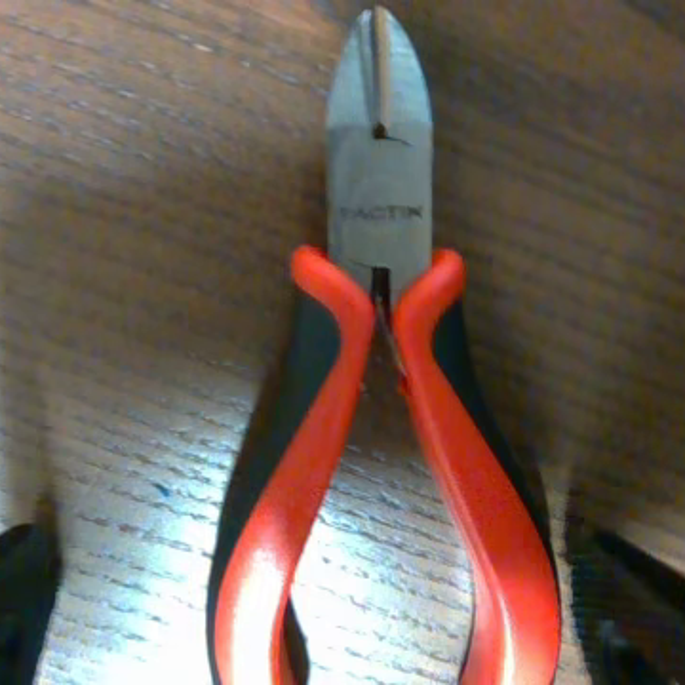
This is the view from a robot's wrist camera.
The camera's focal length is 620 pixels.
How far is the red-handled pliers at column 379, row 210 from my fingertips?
5.5 cm
